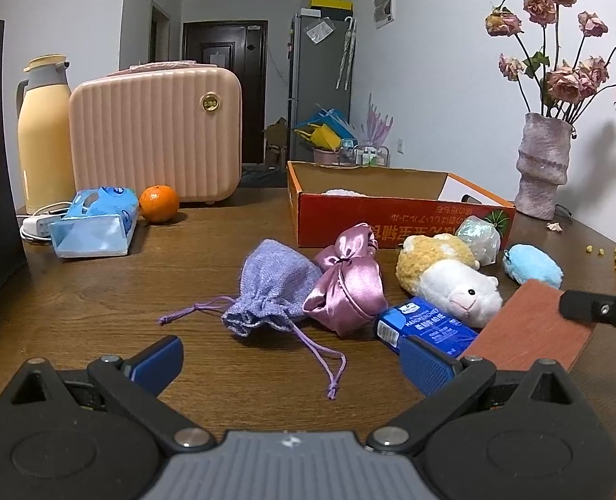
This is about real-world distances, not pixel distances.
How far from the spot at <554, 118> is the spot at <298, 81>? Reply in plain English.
Somewhere around 2.60 m.
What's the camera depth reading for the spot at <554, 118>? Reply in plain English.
About 0.56 m from the camera.
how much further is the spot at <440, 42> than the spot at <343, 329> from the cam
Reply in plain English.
That's about 1.10 m.
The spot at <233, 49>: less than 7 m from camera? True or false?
True
